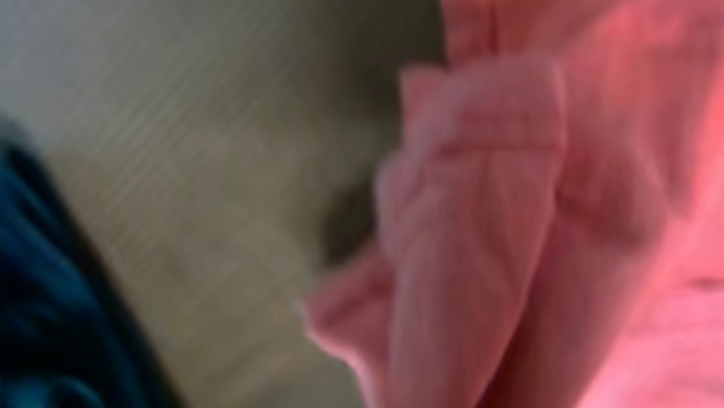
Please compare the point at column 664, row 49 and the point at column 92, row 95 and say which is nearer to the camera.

The point at column 664, row 49, by the look of it.

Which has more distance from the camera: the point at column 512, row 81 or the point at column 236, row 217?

The point at column 236, row 217, I'd say.

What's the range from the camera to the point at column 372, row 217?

Close to 0.236 m.

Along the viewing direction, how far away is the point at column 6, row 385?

It's roughly 0.238 m from the lens.

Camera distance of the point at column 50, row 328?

Estimated at 0.261 m.

